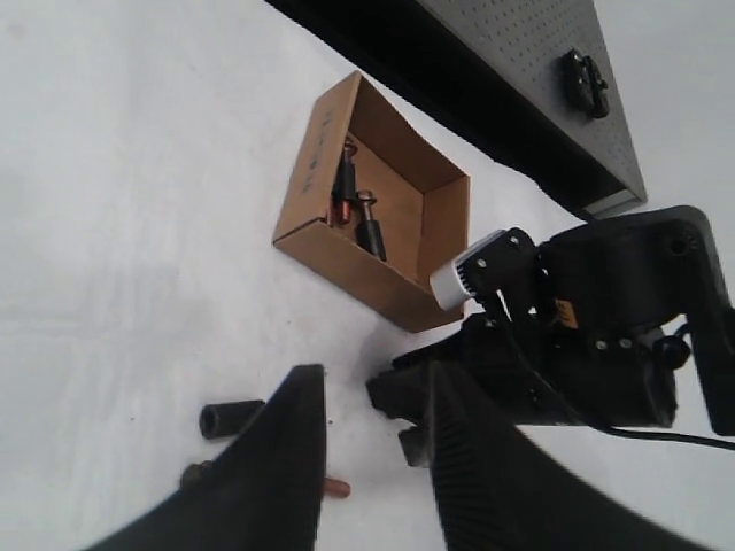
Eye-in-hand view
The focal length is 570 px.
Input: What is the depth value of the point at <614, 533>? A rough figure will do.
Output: 0.06 m.
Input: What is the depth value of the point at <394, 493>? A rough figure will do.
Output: 0.39 m.
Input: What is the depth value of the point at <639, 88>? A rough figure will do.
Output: 0.97 m.
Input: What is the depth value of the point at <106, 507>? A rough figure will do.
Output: 0.26 m.
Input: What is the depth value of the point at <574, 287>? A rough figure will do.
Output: 0.27 m.
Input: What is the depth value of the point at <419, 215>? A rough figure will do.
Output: 0.51 m.
